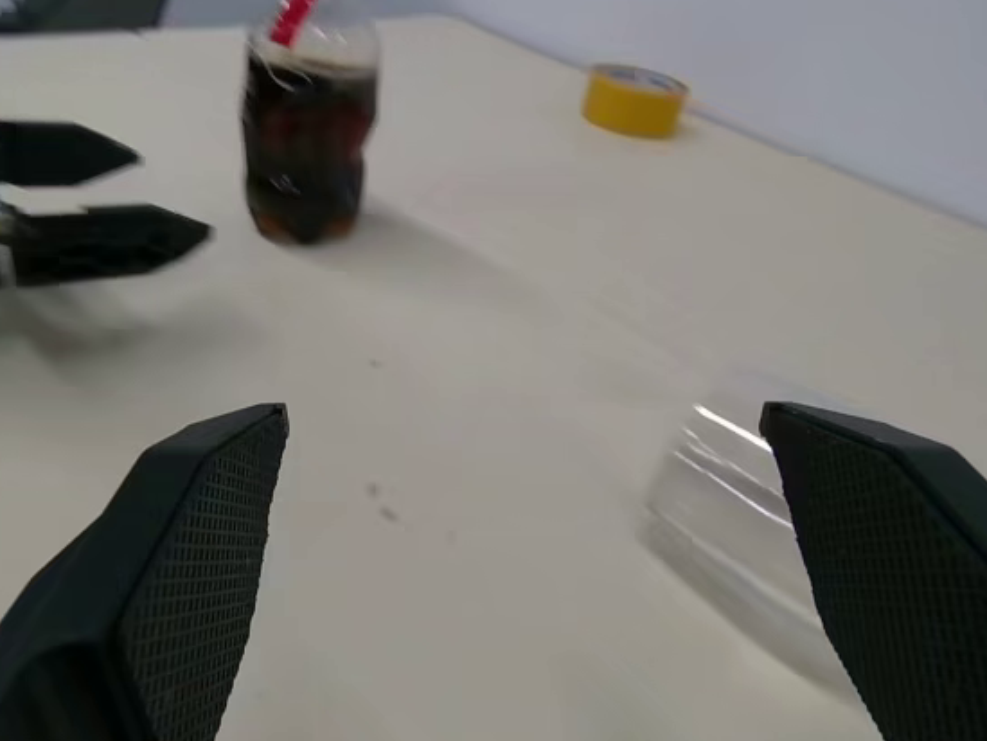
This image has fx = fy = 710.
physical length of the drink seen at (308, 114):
9 centimetres.
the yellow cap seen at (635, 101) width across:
8 centimetres.
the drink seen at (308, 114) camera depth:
33 centimetres.
